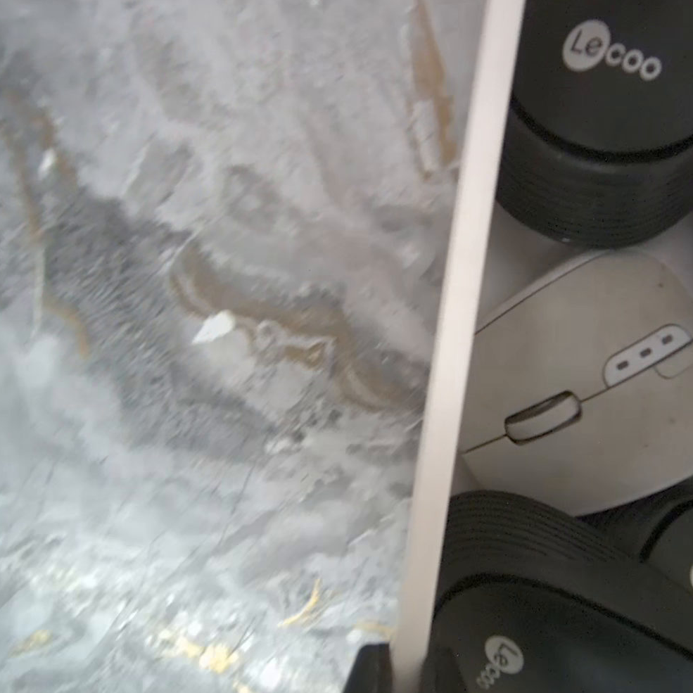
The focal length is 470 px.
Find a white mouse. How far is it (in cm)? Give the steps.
Location: (620, 373)
Edge pixels: (562, 265), (652, 492)
Apparent size = √((652 - 562)² + (492 - 265)²) = 244 px
True size ≈ 5.9 cm
Depth = focal length × true size / apparent size = 470 × 5.9 / 244 = 11.4 cm
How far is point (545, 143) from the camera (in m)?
0.101
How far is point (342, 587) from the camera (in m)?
0.152
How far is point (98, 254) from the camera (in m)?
0.138
